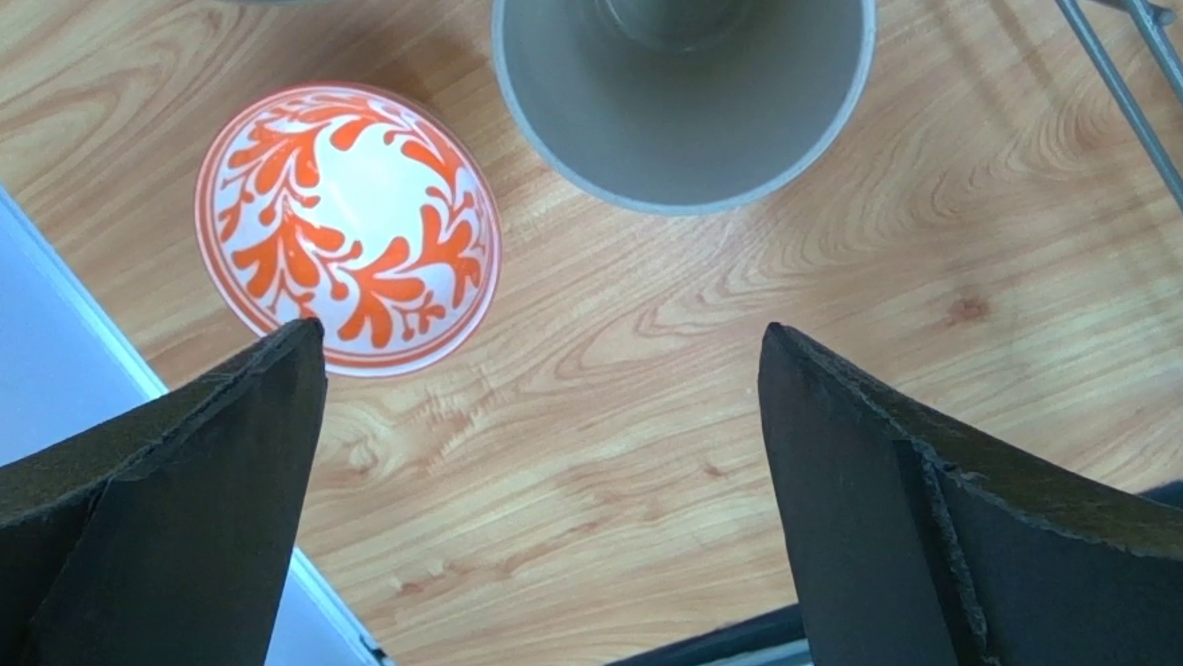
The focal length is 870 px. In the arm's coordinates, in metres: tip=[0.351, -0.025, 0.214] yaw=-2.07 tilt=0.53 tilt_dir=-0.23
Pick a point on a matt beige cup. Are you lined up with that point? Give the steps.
Matt beige cup: at (683, 24)
Going straight down, the gripper lands at: (590, 205)
Offset right in the picture ≈ 0.020 m
Offset up in the picture ≈ 0.028 m
Picture right, in the arm's axes = (cos(yaw), sin(yaw)) = (cos(-2.07), sin(-2.07)) = (-0.479, -0.878)
Picture up, in the arm's axes = (-sin(yaw), cos(yaw)) = (0.878, -0.479)
Move = offset right * picture right + offset up * picture up = 0.020 * (-0.479, -0.878) + 0.028 * (0.878, -0.479) = (0.015, -0.031) m
Target = tip + move = (0.351, -0.025) + (0.015, -0.031) = (0.366, -0.056) m
Length of the move = sqrt(0.015^2 + (-0.031)^2) = 0.034 m
Lined up (within 0.02 m)? 0.034 >= 0.02, so no
